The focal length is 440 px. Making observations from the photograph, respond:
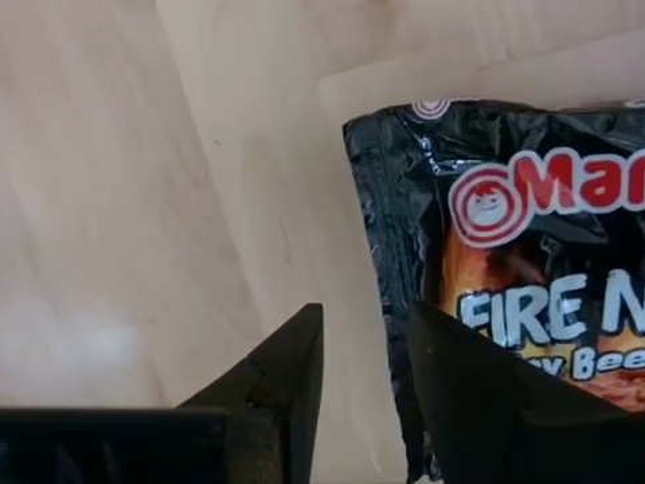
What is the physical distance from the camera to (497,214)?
107 millimetres

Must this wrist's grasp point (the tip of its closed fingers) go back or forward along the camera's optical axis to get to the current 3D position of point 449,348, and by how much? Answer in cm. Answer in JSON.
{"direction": "back", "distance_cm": 3.1}

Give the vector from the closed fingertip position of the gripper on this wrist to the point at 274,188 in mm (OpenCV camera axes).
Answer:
(-27, -38, 44)

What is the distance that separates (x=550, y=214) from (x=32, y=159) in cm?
19.1

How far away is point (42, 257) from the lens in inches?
7.59

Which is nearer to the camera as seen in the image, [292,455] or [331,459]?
[292,455]

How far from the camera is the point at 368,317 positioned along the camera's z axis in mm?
159

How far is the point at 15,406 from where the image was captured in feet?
0.80

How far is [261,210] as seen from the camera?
157 mm

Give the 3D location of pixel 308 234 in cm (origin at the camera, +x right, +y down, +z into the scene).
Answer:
(-0.5, -0.3, 15.5)

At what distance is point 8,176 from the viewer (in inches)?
7.22

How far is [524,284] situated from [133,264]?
148 millimetres

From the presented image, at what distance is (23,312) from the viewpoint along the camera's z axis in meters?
0.21

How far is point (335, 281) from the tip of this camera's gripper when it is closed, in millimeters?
49

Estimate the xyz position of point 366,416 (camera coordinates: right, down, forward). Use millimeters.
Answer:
(18, 70, 173)

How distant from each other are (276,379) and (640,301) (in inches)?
3.79

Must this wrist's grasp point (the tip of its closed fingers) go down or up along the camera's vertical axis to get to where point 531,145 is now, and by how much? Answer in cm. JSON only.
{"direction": "up", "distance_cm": 4.2}

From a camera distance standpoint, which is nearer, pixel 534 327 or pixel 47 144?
pixel 534 327

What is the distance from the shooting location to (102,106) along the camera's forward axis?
16.1 centimetres

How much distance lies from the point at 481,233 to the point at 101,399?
7.83 inches

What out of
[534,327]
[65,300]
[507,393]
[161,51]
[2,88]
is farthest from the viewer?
[65,300]

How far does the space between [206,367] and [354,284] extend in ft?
0.26

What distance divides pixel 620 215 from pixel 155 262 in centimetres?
15.9

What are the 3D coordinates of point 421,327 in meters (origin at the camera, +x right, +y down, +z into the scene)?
(0.021, 0.018, 0.093)

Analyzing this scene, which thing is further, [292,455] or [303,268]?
[303,268]

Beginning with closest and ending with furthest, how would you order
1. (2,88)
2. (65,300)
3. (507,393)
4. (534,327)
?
(507,393) < (534,327) < (2,88) < (65,300)

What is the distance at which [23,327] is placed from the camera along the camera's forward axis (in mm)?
211
